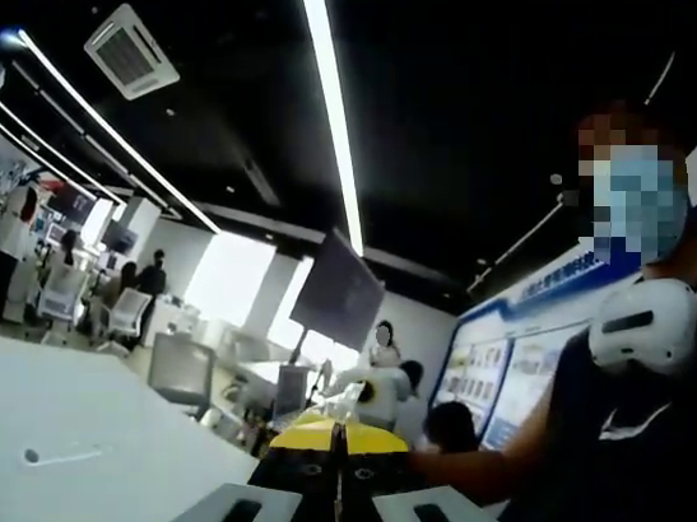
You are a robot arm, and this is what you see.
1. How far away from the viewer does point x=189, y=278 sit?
507.0 cm.
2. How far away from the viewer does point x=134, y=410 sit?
57.1 cm.
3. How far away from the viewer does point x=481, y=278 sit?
341.3 cm.
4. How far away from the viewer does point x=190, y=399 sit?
120.0 cm.
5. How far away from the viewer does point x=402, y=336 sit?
433.7 cm.
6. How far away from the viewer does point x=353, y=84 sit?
175.3 cm.
